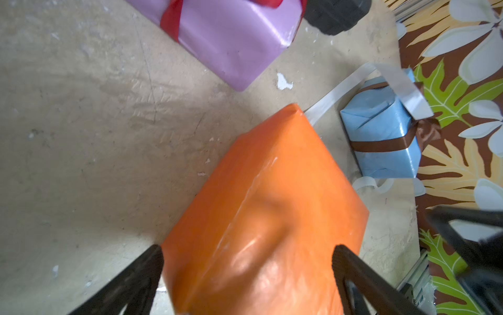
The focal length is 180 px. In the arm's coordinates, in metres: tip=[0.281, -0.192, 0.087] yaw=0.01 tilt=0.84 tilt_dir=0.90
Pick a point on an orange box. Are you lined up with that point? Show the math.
Orange box: at (276, 207)
Spot straight below the gripper: (250, 255)
Gap right in the image ≈ 0.018 m
Gap up in the image ≈ 0.023 m
Image right, in the arm's axes = (cos(yaw), sin(yaw)) = (cos(0.01), sin(0.01)) = (1.000, 0.010)
Image up, in the arm's axes = (-sin(yaw), cos(yaw)) = (-0.010, 1.000)
Move = gap right · image right + gap up · image up = 0.018 · (1.000, 0.010) + 0.023 · (-0.010, 1.000) = (0.018, 0.023) m
Target = tip + move = (0.281, -0.192) + (0.018, 0.023) = (0.299, -0.169) m
Length of the move = √(0.018² + 0.023²) = 0.029 m
Lined up (within 0.02 m)? 0.029 ≥ 0.02, so no
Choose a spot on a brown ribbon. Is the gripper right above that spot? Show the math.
Brown ribbon: at (425, 129)
Spot straight below the gripper: (250, 255)
Gap right in the image ≈ 0.353 m
Gap up in the image ≈ 0.120 m
Image right, in the arm's axes = (cos(yaw), sin(yaw)) = (cos(0.01), sin(0.01)) = (1.000, 0.010)
Image up, in the arm's axes = (-sin(yaw), cos(yaw)) = (-0.010, 1.000)
Move = gap right · image right + gap up · image up = 0.353 · (1.000, 0.010) + 0.120 · (-0.010, 1.000) = (0.352, 0.124) m
Target = tip + move = (0.281, -0.192) + (0.352, 0.124) = (0.633, -0.068) m
Length of the move = √(0.352² + 0.124²) = 0.373 m
Lined up (within 0.02 m)? 0.373 ≥ 0.02, so no
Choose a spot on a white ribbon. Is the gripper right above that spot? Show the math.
White ribbon: at (413, 100)
Spot straight below the gripper: (250, 255)
Gap right in the image ≈ 0.260 m
Gap up in the image ≈ 0.142 m
Image right, in the arm's axes = (cos(yaw), sin(yaw)) = (cos(0.01), sin(0.01)) = (1.000, 0.010)
Image up, in the arm's axes = (-sin(yaw), cos(yaw)) = (-0.010, 1.000)
Move = gap right · image right + gap up · image up = 0.260 · (1.000, 0.010) + 0.142 · (-0.010, 1.000) = (0.259, 0.145) m
Target = tip + move = (0.281, -0.192) + (0.259, 0.145) = (0.540, -0.047) m
Length of the move = √(0.259² + 0.145²) = 0.297 m
Lined up (within 0.02 m)? 0.297 ≥ 0.02, so no
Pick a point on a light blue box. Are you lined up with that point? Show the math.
Light blue box: at (376, 117)
Spot straight below the gripper: (250, 255)
Gap right in the image ≈ 0.245 m
Gap up in the image ≈ 0.129 m
Image right, in the arm's axes = (cos(yaw), sin(yaw)) = (cos(0.01), sin(0.01)) = (1.000, 0.010)
Image up, in the arm's axes = (-sin(yaw), cos(yaw)) = (-0.010, 1.000)
Move = gap right · image right + gap up · image up = 0.245 · (1.000, 0.010) + 0.129 · (-0.010, 1.000) = (0.244, 0.131) m
Target = tip + move = (0.281, -0.192) + (0.244, 0.131) = (0.525, -0.061) m
Length of the move = √(0.244² + 0.131²) = 0.277 m
Lined up (within 0.02 m)? 0.277 ≥ 0.02, so no
